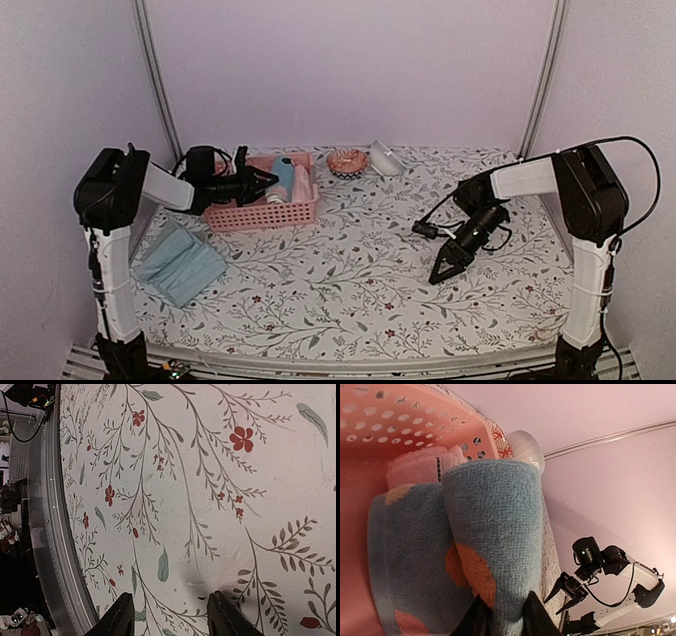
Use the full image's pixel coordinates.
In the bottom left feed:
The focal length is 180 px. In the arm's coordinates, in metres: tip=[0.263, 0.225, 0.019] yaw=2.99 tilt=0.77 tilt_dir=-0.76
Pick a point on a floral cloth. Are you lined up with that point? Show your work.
Floral cloth: pixel (173, 489)
Going straight down, the gripper lands at: (187, 589)
Error right in the image ≈ -0.011 m
Error up in the image ≈ 0.063 m
Image right, in the arm's axes = (cos(yaw), sin(yaw)) = (cos(2.99), sin(2.99)) = (-0.989, 0.151)
Image up, in the arm's axes = (-sin(yaw), cos(yaw)) = (-0.151, -0.989)
Move = error right × image right + error up × image up = -0.011 × (-0.989, 0.151) + 0.063 × (-0.151, -0.989) = (0.001, -0.064) m
Target = tip + move = (0.263, 0.225) + (0.001, -0.064) = (0.264, 0.161) m
Length of the move = √(0.001² + (-0.064)²) = 0.064 m
Lined up (within 0.02 m)? 0.064 ≥ 0.02, so no
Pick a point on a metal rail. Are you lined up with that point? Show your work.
Metal rail: pixel (52, 541)
Going straight down, the gripper lands at: (187, 589)
Error right in the image ≈ -0.315 m
Error up in the image ≈ -0.015 m (as if seen from straight overhead; perspective puts the point's pixel above the landing spot)
Image right, in the arm's axes = (cos(yaw), sin(yaw)) = (cos(2.99), sin(2.99)) = (-0.989, 0.151)
Image up, in the arm's axes = (-sin(yaw), cos(yaw)) = (-0.151, -0.989)
Move = error right × image right + error up × image up = -0.315 × (-0.989, 0.151) + (-0.015) × (-0.151, -0.989) = (0.314, -0.033) m
Target = tip + move = (0.263, 0.225) + (0.314, -0.033) = (0.577, 0.192) m
Length of the move = √(0.314² + (-0.033)²) = 0.316 m
Lined up (within 0.02 m)? 0.316 ≥ 0.02, so no
